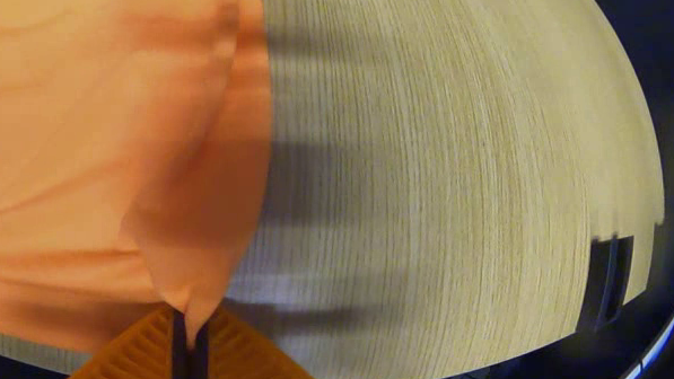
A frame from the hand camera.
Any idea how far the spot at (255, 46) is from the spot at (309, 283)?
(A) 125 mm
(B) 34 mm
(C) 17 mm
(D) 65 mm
(A)
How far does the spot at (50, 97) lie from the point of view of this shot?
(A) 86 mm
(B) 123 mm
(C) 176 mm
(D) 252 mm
(B)
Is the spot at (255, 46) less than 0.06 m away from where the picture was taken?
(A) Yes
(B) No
(B)
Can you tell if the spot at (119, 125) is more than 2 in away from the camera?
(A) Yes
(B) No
(A)
